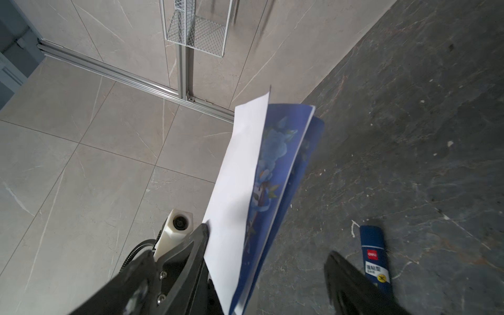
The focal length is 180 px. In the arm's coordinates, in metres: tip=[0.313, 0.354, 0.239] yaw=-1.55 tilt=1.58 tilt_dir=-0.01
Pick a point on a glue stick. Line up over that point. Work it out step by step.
Glue stick: at (374, 258)
Spot straight below the gripper: (242, 259)
Offset right in the image ≈ -0.049 m (as if seen from straight overhead; perspective puts the point's pixel right of the landing spot)
Offset up in the image ≈ 0.085 m
Image right, in the arm's axes = (cos(yaw), sin(yaw)) = (cos(-1.55), sin(-1.55)) = (0.021, -1.000)
Image up, in the arm's axes = (-sin(yaw), cos(yaw)) = (1.000, 0.021)
Move = offset right × image right + offset up × image up = -0.049 × (0.021, -1.000) + 0.085 × (1.000, 0.021) = (0.084, 0.051) m
Target = tip + move = (0.313, 0.354) + (0.084, 0.051) = (0.397, 0.405) m
Length of the move = √(0.084² + 0.051²) = 0.098 m
Lined up before moving (within 0.02 m)? 0.098 ≥ 0.02, so no
